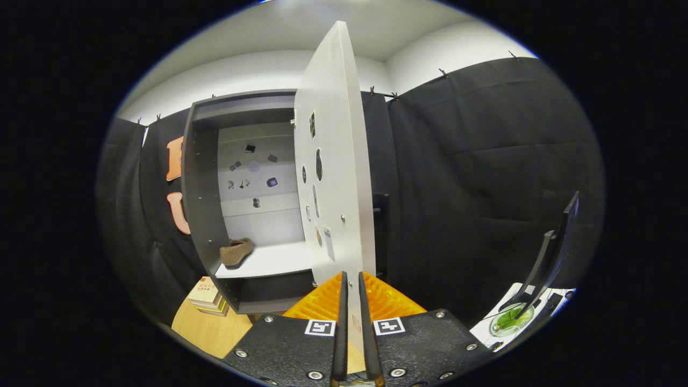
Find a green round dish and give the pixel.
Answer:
(508,321)

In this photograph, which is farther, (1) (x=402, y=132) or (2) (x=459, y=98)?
(1) (x=402, y=132)

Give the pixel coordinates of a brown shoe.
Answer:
(236, 251)

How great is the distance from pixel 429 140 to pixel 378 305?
1.202 meters

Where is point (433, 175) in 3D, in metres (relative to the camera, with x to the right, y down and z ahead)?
(0.546, -0.186, 1.035)

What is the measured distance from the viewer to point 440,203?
101.3cm

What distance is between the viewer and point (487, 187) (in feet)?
2.476

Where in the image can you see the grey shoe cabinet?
[201,177]

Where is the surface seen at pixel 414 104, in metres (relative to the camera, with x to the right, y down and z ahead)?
(0.483, -0.813, 1.045)

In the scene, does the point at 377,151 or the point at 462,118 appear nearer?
the point at 462,118

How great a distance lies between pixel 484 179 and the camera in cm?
76.7

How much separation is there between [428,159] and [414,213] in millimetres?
431

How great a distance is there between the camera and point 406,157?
115.6cm

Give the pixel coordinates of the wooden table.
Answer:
(213, 328)

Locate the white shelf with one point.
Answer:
(271,260)

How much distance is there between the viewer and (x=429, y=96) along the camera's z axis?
36.22 inches

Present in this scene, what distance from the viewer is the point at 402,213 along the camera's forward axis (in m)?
1.224

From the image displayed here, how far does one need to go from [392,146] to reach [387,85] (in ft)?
2.673

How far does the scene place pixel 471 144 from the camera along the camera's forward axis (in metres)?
0.787

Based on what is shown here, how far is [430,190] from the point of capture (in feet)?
3.478

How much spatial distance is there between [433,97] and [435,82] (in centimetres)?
15.1

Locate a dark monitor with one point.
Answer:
[556,253]
